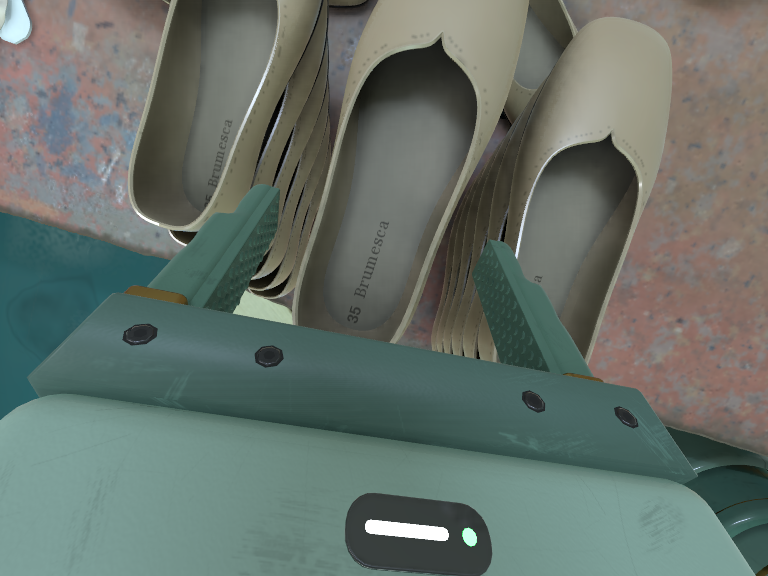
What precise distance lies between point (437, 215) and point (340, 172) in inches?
2.19

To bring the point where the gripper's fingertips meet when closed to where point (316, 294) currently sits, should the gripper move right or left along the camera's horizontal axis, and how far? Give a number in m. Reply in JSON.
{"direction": "left", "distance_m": 0.037}

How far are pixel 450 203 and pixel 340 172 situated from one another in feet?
0.201

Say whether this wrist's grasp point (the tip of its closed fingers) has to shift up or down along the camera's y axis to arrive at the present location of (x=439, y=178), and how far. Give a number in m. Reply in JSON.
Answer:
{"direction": "up", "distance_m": 0.036}

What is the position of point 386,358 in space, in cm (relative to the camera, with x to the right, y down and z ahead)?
(0.0, 1.3, 6.5)

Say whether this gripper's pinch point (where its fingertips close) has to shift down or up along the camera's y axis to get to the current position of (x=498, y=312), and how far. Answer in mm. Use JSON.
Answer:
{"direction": "down", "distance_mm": 33}

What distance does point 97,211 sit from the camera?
418mm

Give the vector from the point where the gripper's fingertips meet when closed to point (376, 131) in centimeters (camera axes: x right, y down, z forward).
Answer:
(-0.4, -6.1, 3.5)

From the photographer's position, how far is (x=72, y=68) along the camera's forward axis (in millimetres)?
388

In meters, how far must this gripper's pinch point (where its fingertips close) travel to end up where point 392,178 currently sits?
0.050

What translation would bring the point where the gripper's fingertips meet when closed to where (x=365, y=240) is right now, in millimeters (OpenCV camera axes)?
(-10, -2, 36)

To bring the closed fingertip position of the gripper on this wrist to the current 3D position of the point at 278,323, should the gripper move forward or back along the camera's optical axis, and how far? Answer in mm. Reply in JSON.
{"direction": "back", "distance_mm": 86}

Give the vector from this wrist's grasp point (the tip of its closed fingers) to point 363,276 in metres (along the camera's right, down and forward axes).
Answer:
(-0.011, 0.017, 0.038)

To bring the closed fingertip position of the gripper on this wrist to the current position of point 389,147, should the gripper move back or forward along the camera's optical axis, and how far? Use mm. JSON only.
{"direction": "forward", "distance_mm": 35}

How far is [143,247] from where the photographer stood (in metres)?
0.422

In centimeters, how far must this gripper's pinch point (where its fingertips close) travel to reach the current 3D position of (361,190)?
4.8

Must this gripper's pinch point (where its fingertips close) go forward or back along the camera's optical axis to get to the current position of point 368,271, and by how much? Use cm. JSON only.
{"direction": "forward", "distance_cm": 3.7}

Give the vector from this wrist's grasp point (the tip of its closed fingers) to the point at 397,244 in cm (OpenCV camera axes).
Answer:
(0.7, 0.0, 3.6)

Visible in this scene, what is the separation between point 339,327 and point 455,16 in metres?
0.158

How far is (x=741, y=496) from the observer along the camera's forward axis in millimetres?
603
